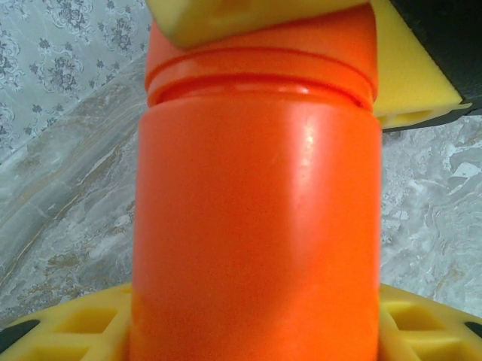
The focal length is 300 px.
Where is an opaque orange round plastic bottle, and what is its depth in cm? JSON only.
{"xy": [257, 226], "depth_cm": 4.8}
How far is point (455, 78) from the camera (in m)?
0.082
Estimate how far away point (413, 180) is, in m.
0.343
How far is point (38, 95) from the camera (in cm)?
40.0
